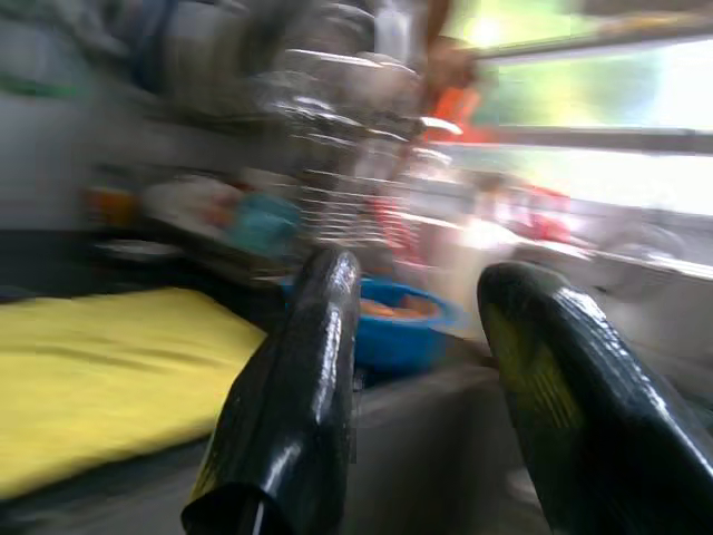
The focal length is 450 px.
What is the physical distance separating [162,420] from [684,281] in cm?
50.9

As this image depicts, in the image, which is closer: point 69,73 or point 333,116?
point 333,116

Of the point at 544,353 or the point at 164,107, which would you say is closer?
the point at 544,353

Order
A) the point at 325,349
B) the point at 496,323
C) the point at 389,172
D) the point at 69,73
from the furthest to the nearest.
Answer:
1. the point at 69,73
2. the point at 389,172
3. the point at 496,323
4. the point at 325,349

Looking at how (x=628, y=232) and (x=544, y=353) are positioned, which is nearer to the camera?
(x=544, y=353)

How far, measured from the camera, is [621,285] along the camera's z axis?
1.659ft

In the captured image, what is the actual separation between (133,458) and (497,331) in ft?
0.875

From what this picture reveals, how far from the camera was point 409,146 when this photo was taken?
2.157 feet

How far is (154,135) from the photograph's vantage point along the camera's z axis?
96.4 cm

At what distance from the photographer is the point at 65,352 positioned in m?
0.373

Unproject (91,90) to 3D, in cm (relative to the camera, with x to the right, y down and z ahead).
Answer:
(-51.9, -33.6, 87.8)

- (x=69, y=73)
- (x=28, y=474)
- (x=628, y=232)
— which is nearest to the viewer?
(x=28, y=474)

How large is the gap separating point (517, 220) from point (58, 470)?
56.6cm

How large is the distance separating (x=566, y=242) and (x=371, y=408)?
34.1 centimetres

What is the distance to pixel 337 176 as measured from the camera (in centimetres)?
62.0

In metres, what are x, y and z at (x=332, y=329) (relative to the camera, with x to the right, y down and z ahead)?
(-0.004, 0.010, 0.066)

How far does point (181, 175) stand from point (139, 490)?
85.1 cm

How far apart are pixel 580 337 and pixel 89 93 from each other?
1043 mm

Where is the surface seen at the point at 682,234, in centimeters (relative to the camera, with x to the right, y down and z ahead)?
(36.3, -3.1, 50.0)

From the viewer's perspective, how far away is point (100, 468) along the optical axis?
25.6cm

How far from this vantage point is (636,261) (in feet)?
1.673

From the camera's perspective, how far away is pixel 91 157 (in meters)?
0.891

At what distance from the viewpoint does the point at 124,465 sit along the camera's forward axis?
0.862 feet
